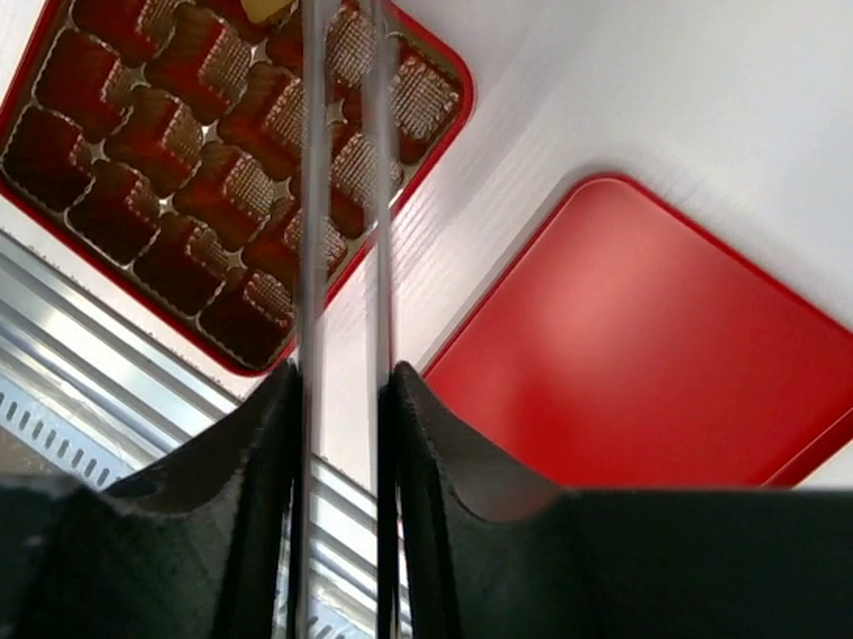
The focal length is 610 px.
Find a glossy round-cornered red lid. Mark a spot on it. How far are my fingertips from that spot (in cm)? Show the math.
Where the fingertips would meet: pixel (344, 368), depth ~ 14.9 cm
Glossy round-cornered red lid: pixel (631, 356), depth ~ 31.6 cm
Ahead = object depth - fingertip depth = 31.6 - 14.9 = 16.7 cm
Right of the fingertips ~ 14.6 cm
Down from the fingertips ~ 1.5 cm
Straight-line distance = sqrt(ahead**2 + right**2 + down**2) = sqrt(16.7**2 + 14.6**2 + 1.5**2) = 22.2 cm
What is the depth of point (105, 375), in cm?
39.6
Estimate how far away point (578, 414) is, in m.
0.331
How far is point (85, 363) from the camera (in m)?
0.396
